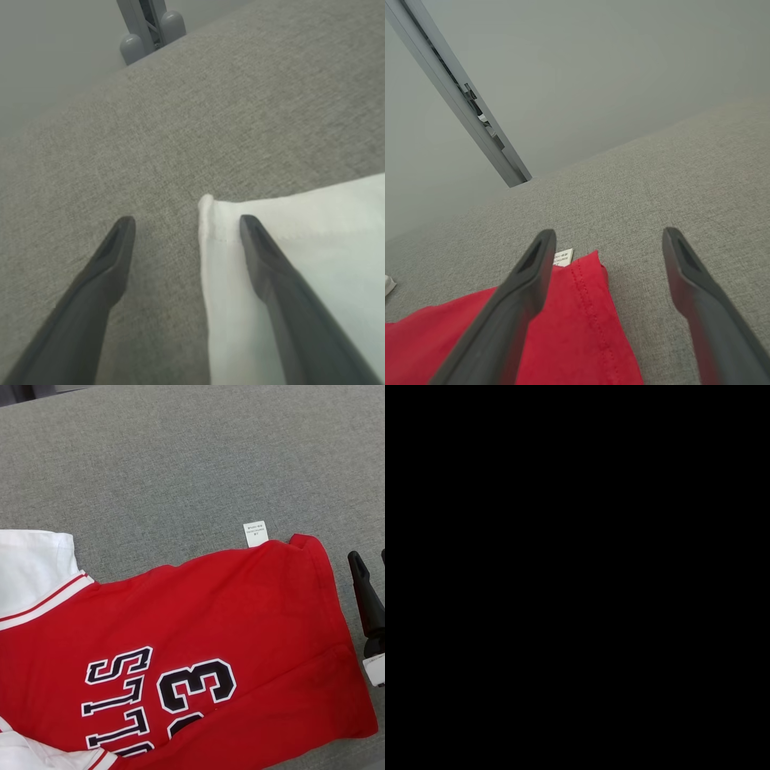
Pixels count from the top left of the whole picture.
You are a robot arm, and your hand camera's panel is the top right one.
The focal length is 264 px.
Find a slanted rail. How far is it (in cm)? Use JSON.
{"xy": [461, 101], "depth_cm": 57.6}
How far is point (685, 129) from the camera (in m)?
0.345
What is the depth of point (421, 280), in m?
0.272
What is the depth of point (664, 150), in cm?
31.6
